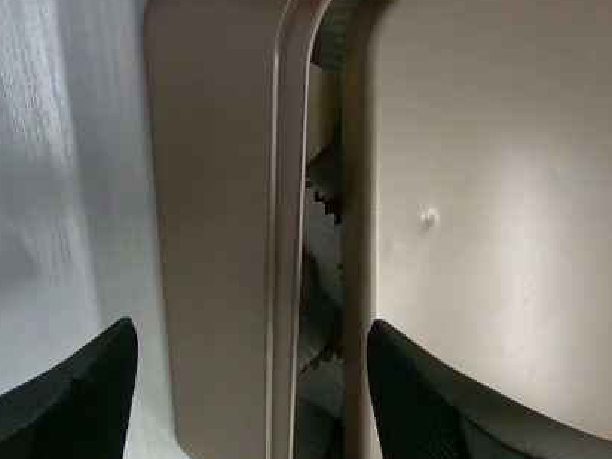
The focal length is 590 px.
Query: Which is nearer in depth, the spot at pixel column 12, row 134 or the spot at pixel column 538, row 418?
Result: The spot at pixel column 538, row 418
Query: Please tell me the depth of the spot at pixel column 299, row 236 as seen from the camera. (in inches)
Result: 5.4 in
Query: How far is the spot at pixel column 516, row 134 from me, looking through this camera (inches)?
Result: 6.5 in
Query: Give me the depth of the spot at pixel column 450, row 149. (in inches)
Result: 6.1 in
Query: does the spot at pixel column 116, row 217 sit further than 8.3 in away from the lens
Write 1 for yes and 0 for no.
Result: 0
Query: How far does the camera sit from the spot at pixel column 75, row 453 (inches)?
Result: 3.7 in
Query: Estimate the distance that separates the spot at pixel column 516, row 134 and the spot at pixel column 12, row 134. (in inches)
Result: 5.2 in
